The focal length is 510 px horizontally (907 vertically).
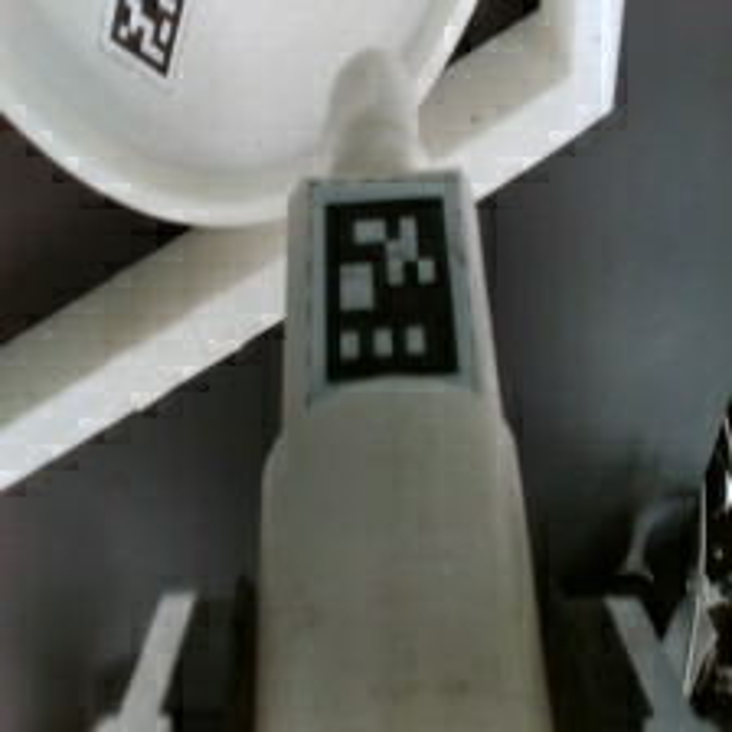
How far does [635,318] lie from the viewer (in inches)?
13.67

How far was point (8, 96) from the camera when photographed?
0.564 ft

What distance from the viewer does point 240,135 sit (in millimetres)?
212

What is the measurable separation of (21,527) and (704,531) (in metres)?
0.57

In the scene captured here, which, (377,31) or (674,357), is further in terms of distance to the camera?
(674,357)

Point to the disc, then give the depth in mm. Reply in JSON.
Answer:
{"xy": [230, 116], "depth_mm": 208}

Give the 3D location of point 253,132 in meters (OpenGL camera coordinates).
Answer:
(-0.049, 0.053, -0.213)

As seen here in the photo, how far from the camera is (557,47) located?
8.39 inches

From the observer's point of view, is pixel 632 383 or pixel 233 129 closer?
pixel 233 129

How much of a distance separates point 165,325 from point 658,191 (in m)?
0.27

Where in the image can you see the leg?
[393,491]

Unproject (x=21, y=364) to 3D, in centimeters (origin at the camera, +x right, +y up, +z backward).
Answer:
(-15.6, -0.1, -23.1)

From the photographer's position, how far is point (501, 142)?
0.21 meters

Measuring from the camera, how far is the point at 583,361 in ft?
1.17

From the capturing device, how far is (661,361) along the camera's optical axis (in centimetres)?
37.9

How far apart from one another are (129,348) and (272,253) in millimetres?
65

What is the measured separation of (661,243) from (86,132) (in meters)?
0.31

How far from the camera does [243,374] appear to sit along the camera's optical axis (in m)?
0.28
